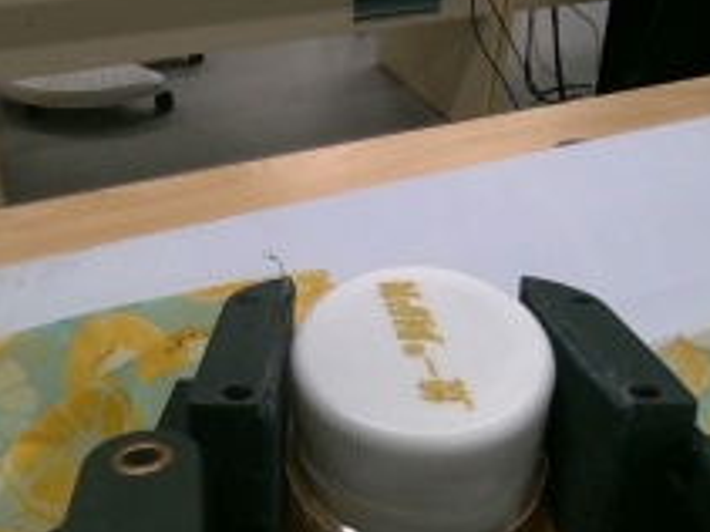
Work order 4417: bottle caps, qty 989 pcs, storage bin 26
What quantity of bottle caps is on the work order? The work order lists 989 pcs of bottle caps.
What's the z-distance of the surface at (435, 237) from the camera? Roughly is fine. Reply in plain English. Estimated at 445 mm.
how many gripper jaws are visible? Two jaws
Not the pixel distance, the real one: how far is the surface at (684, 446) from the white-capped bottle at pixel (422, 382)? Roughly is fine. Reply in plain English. roughly 28 mm
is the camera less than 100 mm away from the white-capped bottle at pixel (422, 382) Yes.
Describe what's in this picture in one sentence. A dark two-jaw gripper is positioned around a bottle with a white ribbed cap bearing gold characters, on a table with white paper and a fruit-patterned mat.
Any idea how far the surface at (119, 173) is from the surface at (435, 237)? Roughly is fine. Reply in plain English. Somewhere around 1365 mm.
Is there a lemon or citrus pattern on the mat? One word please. Yes
